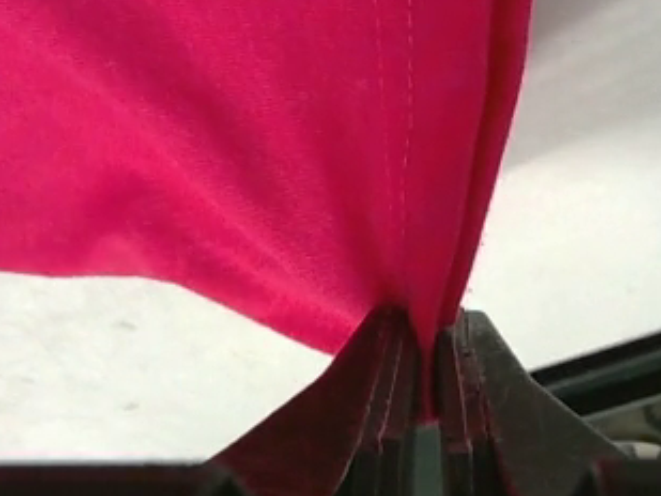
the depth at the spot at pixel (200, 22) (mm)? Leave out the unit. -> 143
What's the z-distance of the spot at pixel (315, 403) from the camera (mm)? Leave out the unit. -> 98
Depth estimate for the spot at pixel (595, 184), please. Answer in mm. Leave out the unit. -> 179
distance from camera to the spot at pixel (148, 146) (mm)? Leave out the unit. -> 170
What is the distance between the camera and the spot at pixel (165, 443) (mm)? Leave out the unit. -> 312
